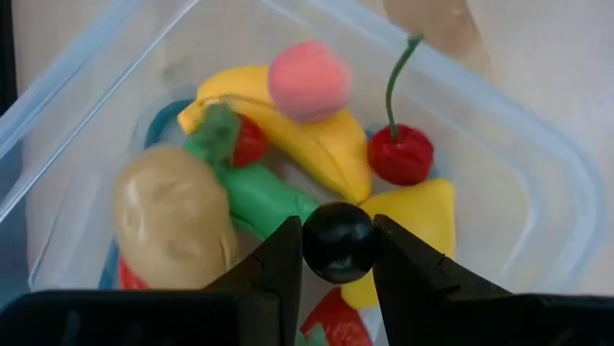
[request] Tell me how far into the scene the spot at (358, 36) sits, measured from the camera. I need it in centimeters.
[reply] 18.5 centimeters
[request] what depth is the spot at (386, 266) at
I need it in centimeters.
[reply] 8.4 centimeters
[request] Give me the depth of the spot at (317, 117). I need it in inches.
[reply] 4.7 inches
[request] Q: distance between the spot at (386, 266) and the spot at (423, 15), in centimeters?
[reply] 16.3 centimeters
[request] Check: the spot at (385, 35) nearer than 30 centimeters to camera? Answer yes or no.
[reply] yes
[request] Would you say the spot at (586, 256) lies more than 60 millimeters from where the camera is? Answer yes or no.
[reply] yes
